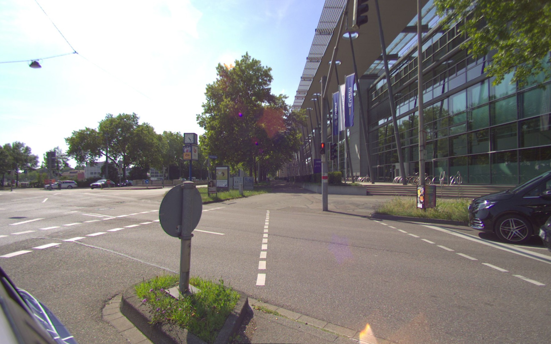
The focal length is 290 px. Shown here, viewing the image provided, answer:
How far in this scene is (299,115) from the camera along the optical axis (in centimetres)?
3873

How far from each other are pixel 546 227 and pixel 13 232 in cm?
1225

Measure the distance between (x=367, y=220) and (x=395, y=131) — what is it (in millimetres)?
17071

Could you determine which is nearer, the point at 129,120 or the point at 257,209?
the point at 257,209

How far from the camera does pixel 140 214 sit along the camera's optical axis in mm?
12058

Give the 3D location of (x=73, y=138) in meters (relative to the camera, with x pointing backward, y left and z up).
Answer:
(-64.15, 44.27, 7.22)

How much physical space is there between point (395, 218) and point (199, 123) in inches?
1309

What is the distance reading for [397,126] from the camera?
25.0 metres

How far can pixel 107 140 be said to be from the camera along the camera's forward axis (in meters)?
65.7

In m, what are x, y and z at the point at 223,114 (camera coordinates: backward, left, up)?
(-33.58, 5.53, 6.48)

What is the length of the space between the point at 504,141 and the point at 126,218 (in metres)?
48.2

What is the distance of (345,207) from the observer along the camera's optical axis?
14.1 meters

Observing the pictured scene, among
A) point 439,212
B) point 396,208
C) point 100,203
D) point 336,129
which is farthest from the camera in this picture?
point 336,129

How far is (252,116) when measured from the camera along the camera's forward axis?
115 ft

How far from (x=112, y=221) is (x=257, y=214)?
5.55 m

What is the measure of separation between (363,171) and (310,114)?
2685cm

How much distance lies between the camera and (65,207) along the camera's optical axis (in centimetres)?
1475

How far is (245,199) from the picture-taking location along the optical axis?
20423 millimetres

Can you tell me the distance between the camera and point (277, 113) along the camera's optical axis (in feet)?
126

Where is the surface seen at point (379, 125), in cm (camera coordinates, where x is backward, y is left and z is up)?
(-4474, -1696, 684)

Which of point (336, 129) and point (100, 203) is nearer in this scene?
point (100, 203)

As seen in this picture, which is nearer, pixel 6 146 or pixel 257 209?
pixel 257 209

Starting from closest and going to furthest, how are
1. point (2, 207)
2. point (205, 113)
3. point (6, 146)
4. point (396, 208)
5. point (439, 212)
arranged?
point (439, 212) → point (396, 208) → point (2, 207) → point (205, 113) → point (6, 146)
